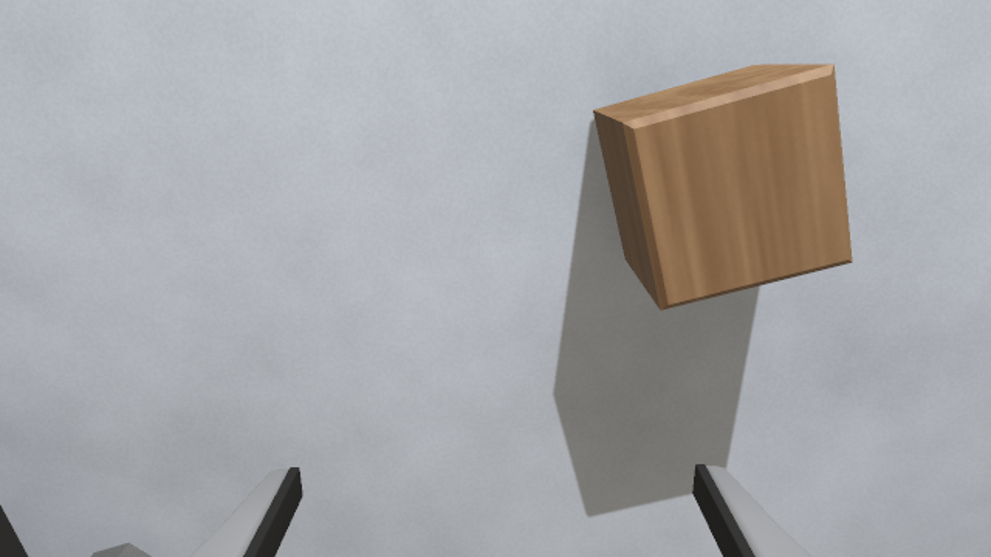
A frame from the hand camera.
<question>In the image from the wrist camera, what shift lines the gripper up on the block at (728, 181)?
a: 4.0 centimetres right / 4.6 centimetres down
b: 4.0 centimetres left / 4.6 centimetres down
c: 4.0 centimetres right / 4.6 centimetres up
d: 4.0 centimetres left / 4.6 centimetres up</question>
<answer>c</answer>
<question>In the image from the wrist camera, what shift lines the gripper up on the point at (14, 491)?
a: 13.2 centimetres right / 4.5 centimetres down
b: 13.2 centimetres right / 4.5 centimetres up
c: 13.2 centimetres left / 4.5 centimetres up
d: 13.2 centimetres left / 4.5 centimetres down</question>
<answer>d</answer>
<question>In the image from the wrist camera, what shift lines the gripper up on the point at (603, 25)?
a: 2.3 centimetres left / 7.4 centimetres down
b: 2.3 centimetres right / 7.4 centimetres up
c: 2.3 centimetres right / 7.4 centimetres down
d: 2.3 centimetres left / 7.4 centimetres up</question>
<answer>b</answer>
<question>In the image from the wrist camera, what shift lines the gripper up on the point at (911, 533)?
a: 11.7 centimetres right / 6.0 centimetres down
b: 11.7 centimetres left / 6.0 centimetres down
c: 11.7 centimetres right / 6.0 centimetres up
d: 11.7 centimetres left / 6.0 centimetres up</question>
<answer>a</answer>
